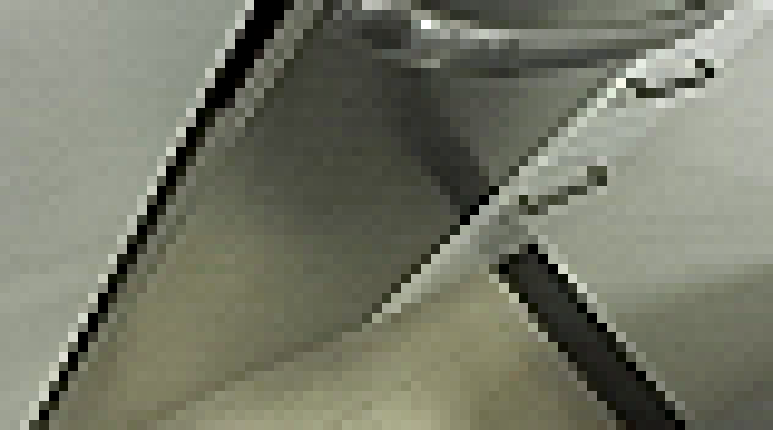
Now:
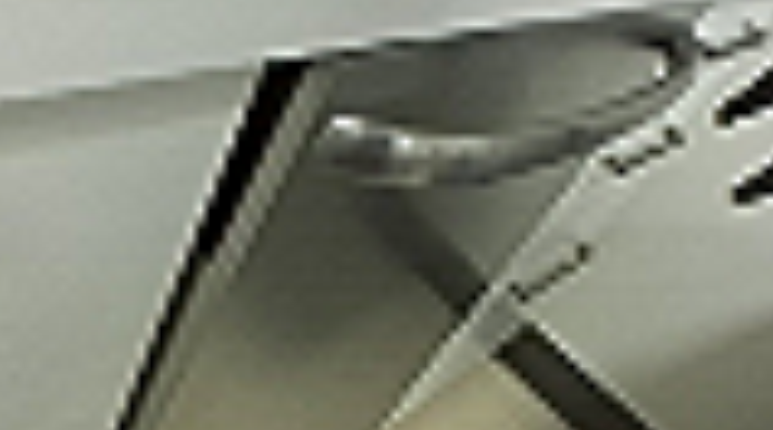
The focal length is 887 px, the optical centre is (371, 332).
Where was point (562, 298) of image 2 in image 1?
[570, 220]
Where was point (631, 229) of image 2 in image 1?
[648, 161]
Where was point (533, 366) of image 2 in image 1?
[531, 284]
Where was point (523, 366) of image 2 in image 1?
[521, 282]
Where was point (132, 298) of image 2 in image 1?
[143, 134]
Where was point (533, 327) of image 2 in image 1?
[536, 245]
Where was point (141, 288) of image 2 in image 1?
[153, 128]
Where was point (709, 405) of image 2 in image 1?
[695, 346]
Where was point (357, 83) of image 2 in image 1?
out of view
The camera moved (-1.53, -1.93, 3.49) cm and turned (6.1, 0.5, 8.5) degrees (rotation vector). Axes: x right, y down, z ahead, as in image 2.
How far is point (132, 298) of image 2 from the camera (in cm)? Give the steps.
In image 1: (143, 134)
Lens distortion: small
Without the rotation = (143, 134) rotated by (-6.1, -0.5, -8.5) degrees = (119, 266)
Disparity in y = 266 - 298 = -32 px
Pixels from centre = 266 - 332 = -66 px
Depth = (focal length * move down - pixels from centre * move ahead) / disparity = (887 * (-1.93) - (-66) * 3.49) / (-32) = (-1711.91 - (-230.34)) / (-32) = -1481.57 / (-32) = 46.3 cm
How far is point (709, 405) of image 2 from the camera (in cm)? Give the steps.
In image 1: (695, 346)
Lens distortion: small
Without the rotation = (695, 346) rotated by (-6.1, -0.5, -8.5) degrees = (693, 393)
Disparity in x = 693 - 709 = -16 px
Pixels from centre = 693 - 371 = 322 px
Depth = (focal length * move right - pixels from centre * move ahead) / disparity = (887 * (-1.53) - 322 * 3.49) / (-16) = (-1357.11 - 1123.78) / (-16) = -2480.89 / (-16) = 155.1 cm
